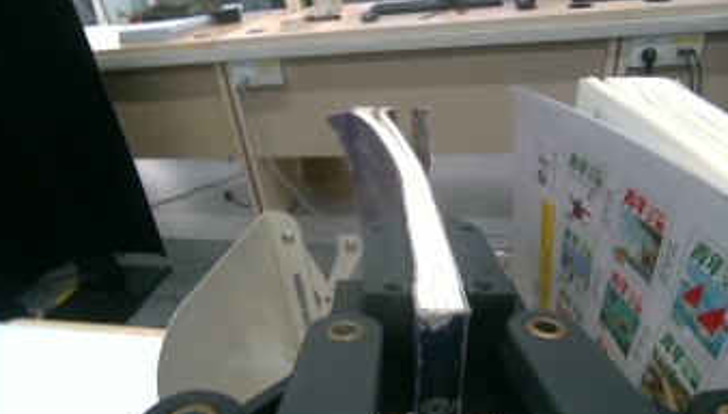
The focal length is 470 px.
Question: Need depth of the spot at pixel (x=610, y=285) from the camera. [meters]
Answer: Roughly 0.180 meters

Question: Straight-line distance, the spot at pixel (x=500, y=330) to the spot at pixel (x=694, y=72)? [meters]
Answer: Roughly 1.519 meters

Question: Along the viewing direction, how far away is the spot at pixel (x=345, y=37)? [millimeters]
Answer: Roughly 1398 millimeters

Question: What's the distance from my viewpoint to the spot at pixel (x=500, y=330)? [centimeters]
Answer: Roughly 7.7 centimeters

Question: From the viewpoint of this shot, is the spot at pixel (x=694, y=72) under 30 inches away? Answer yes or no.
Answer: No

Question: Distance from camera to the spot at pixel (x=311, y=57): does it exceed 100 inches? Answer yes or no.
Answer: No

